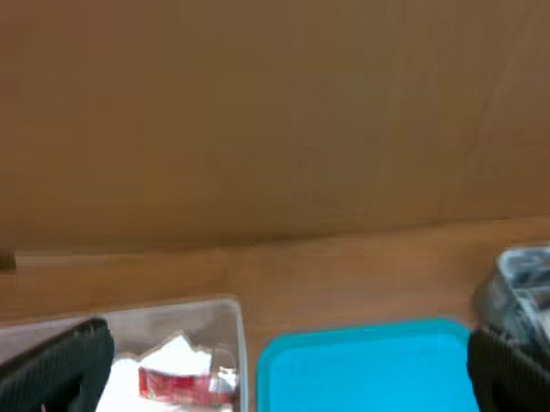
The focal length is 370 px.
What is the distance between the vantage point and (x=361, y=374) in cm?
48.7

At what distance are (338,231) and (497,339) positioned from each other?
0.577m

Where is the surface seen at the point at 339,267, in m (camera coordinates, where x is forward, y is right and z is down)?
(0.614, 0.108, 0.102)

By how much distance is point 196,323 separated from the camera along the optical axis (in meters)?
0.495

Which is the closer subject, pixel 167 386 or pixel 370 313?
pixel 167 386

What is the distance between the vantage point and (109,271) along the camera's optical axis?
0.649 meters

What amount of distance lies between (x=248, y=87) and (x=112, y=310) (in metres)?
0.407

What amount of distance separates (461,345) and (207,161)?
0.438 meters

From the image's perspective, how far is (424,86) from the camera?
1.504 ft

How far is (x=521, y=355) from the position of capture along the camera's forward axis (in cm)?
7.3

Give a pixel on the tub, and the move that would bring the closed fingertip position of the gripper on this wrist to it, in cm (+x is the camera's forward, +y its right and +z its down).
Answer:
(230, 311), offset (38.3, -5.9, 10.1)

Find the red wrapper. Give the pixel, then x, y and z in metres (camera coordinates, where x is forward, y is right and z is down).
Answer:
(187, 387), at (0.464, -0.108, 0.225)

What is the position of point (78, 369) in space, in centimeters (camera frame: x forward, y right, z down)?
(8.2, -4.3, 3.6)

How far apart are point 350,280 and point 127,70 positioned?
432 millimetres

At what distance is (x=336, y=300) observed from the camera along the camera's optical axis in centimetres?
57.1

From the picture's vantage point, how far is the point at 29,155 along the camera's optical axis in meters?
0.513

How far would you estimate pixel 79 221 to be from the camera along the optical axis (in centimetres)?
61.0

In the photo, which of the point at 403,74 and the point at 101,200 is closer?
the point at 403,74

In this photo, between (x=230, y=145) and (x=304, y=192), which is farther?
(x=304, y=192)
